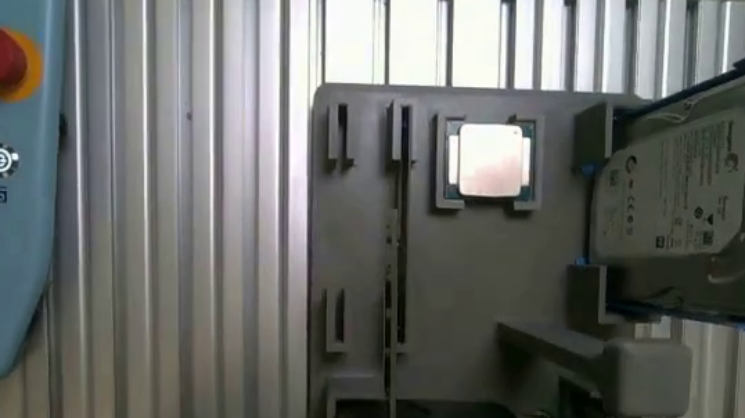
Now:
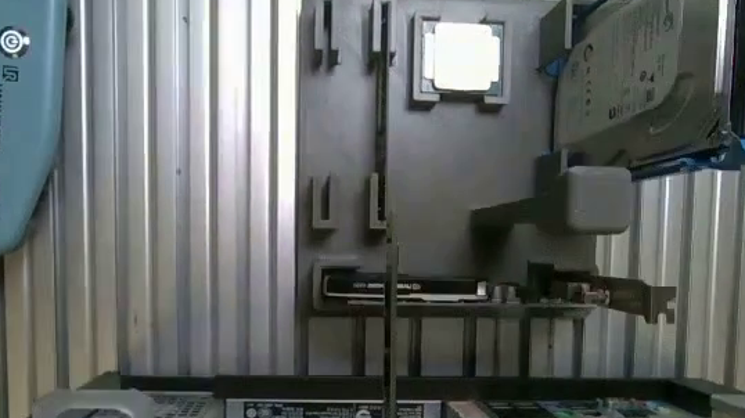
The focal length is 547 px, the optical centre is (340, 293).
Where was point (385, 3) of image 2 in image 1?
[406, 107]
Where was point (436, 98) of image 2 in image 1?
[461, 205]
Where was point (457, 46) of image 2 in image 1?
[484, 149]
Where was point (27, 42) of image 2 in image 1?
[16, 159]
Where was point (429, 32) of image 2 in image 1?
[454, 134]
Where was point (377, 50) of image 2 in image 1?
[397, 158]
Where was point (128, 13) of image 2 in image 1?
[127, 111]
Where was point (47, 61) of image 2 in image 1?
[38, 180]
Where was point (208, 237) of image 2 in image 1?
[213, 351]
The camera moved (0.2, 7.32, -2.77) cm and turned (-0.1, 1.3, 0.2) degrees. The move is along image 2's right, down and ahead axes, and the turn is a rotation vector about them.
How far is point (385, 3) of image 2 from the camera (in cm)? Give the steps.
In image 1: (406, 107)
Lens distortion: small
Without the rotation = (406, 107) rotated by (0.1, -1.3, -0.2) degrees = (393, 106)
Disparity in y = 106 - 3 = 103 px
Pixels from centre = 106 - 293 = -187 px
Depth = (focal length * move down - pixels from centre * move ahead) / disparity = (547 * 7.32 - (-187) * (-2.77)) / 103 = (4004.04 - 517.99) / 103 = 3486.05 / 103 = 33.8 cm
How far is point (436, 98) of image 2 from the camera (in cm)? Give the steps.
In image 1: (461, 205)
Lens distortion: small
Without the rotation = (461, 205) rotated by (0.1, -1.3, -0.2) degrees = (448, 204)
Disparity in y = 204 - 98 = 106 px
Pixels from centre = 204 - 293 = -89 px
Depth = (focal length * move down - pixels from centre * move ahead) / disparity = (547 * 7.32 - (-89) * (-2.77)) / 106 = (4004.04 - 246.53) / 106 = 3757.51 / 106 = 35.4 cm
